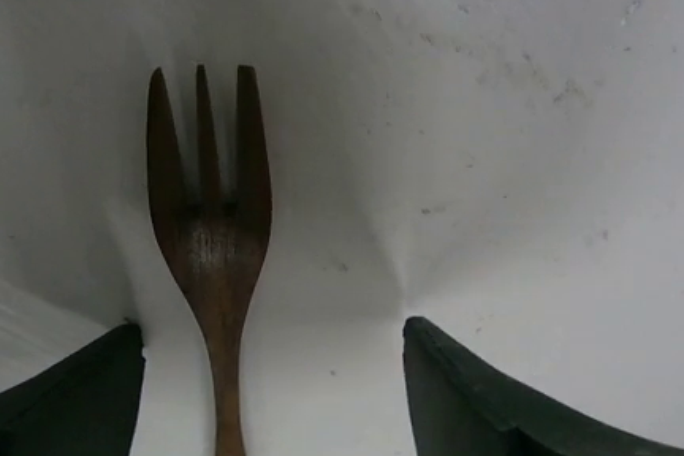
How far do the fingertips need to slide left or right to match up with the fork @ x=209, y=241, in centimeters? Left 1.2 cm.
What's the depth of the fork @ x=209, y=241 in this frame, in centimeters? Roughly 12.4 cm.
